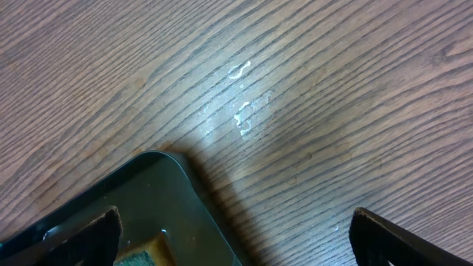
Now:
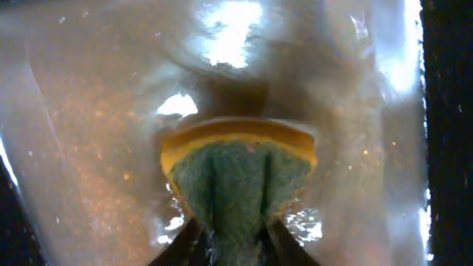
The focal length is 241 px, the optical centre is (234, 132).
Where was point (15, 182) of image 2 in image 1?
out of view
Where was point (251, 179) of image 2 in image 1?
out of view
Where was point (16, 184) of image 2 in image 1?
out of view
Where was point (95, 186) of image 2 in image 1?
out of view
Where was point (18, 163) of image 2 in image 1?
out of view
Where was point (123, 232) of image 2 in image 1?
out of view
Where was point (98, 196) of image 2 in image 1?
out of view
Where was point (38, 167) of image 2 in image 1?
out of view
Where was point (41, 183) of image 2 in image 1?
out of view
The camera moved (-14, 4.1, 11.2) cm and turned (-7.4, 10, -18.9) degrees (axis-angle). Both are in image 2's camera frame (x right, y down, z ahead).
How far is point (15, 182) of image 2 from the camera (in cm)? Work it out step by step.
In image 1: out of view, so can't triangulate
Estimated depth: about 10.0 cm
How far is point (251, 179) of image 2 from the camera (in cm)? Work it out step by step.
In image 1: out of view, so can't triangulate
Estimated depth: about 7.7 cm
